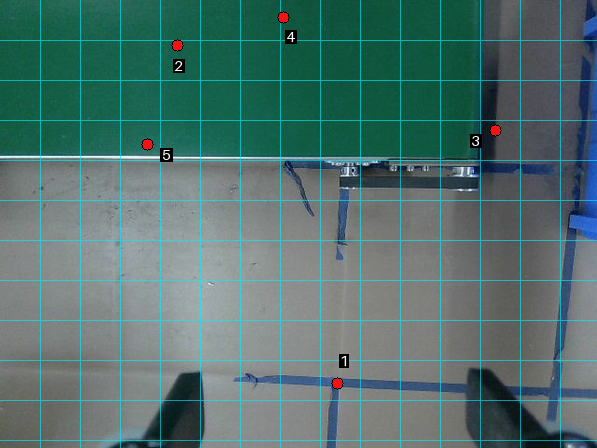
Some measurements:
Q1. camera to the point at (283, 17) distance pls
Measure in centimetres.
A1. 37.6

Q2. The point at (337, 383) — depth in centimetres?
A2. 48.0

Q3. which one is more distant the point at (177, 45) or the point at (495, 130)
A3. point at (495, 130)

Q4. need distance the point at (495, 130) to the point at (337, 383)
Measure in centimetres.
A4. 31.7

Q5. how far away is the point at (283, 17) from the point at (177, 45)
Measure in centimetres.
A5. 9.6

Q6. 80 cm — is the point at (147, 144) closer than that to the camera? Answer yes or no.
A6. Yes.

